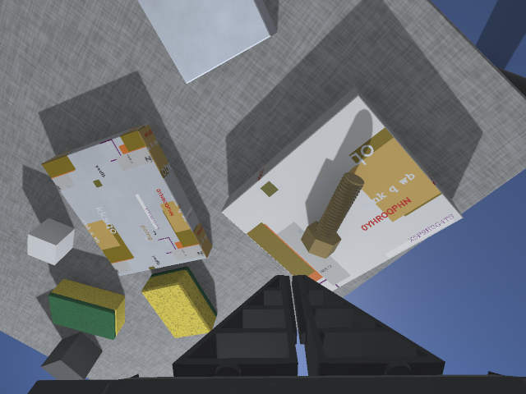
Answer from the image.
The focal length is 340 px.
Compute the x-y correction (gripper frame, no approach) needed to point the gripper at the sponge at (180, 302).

left: 11.5 cm, down: 20.8 cm

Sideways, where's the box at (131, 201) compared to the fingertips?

left: 15.7 cm

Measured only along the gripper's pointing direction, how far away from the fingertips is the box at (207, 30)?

18.9 cm

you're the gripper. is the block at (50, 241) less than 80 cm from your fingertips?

yes

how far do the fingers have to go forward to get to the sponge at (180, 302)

26.1 cm

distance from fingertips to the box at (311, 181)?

21.0 cm

